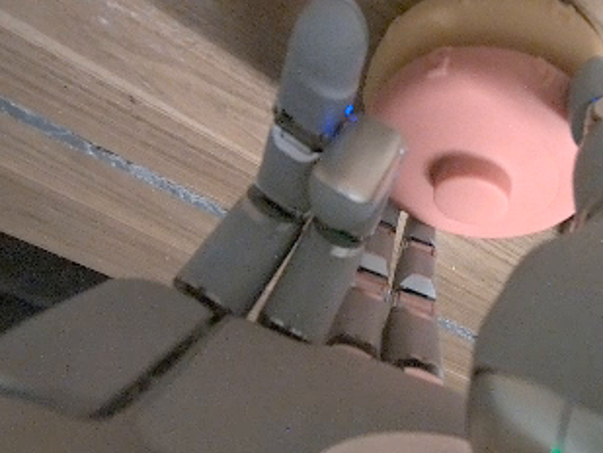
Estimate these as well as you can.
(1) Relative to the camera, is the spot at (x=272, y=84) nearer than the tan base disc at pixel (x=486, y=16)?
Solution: No.
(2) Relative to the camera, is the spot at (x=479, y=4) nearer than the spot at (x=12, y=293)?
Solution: Yes.
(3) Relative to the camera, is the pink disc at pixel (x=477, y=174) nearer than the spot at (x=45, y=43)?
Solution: Yes.
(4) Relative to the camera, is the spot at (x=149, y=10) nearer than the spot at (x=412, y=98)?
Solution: No.
